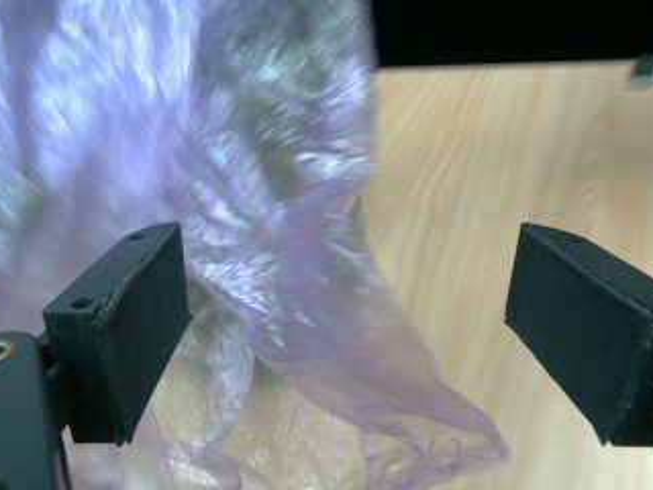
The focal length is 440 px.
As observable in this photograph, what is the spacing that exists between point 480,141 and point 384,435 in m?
0.30

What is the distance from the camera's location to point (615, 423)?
2.98 inches

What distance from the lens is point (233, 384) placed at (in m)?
0.29

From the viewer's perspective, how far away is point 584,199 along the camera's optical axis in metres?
0.35

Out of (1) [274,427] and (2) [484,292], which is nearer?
(1) [274,427]

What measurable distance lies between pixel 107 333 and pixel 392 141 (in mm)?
436

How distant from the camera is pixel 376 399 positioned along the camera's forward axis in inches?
10.51

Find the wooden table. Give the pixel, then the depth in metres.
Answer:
(533, 154), 0.408 metres

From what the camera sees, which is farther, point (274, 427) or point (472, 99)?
point (472, 99)

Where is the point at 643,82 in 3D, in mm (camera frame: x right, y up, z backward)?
(314, 161, -445)

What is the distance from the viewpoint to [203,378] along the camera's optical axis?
0.983ft

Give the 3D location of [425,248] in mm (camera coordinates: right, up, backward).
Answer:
(78, -2, -354)

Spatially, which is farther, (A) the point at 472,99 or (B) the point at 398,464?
(A) the point at 472,99

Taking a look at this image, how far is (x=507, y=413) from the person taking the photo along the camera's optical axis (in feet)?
0.81

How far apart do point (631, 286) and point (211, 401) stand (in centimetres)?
26.6

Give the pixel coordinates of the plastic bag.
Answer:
[186, 205]

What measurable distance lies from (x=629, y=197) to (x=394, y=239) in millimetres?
181

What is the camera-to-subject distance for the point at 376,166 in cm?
44.7

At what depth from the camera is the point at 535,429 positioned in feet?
0.78
